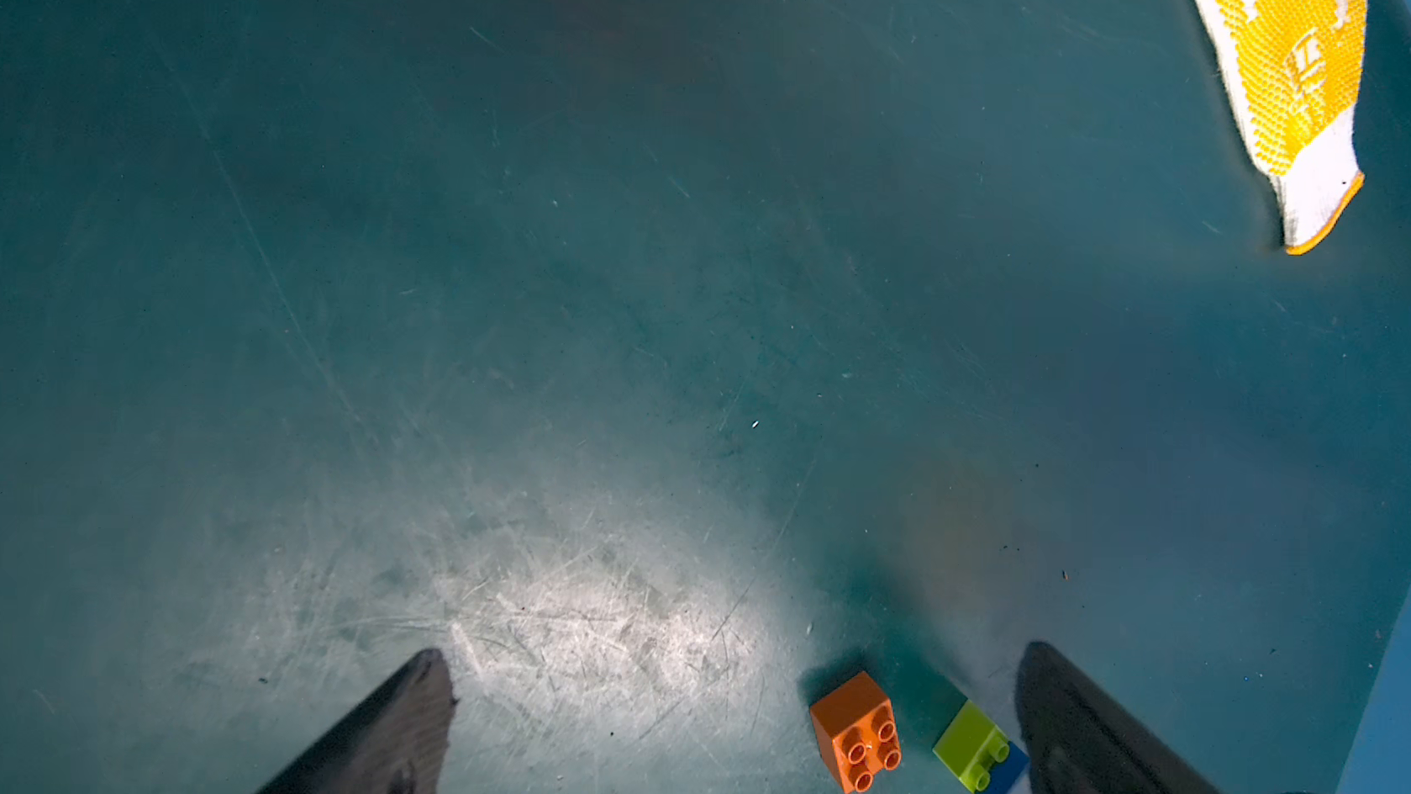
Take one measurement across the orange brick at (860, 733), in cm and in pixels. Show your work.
Physical size ≈ 3.6 cm
Opposite edges: (822, 757), (893, 713)
Apparent size = √((893 - 822)² + (757 - 713)²) = 84 px
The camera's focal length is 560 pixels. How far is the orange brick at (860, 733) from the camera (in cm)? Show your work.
Distance from the camera = focal length · physical size / apparent size = 560 · 3.6 / 84 = 24.0 cm
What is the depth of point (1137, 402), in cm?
32.0
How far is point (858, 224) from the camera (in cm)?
22.8
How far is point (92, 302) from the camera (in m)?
0.142
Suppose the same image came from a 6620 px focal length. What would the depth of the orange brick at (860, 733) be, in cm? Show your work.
Distance from the camera = focal length · physical size / apparent size = 6620 · 3.6 / 84 = 283.7 cm
